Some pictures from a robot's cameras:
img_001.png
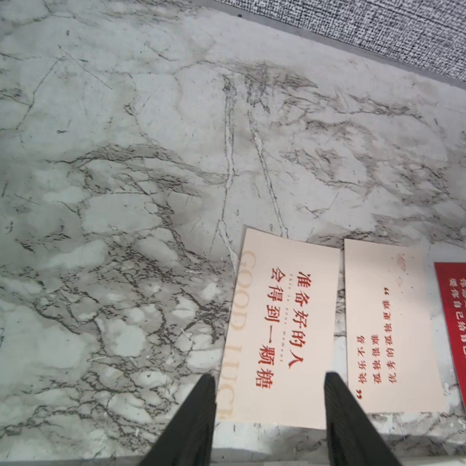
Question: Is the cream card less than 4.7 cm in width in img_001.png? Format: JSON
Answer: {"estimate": false}

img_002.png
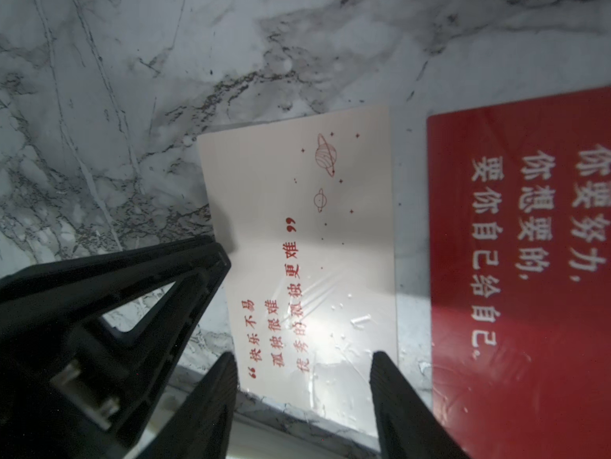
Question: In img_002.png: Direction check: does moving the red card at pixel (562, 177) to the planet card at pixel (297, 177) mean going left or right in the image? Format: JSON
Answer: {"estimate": "left"}

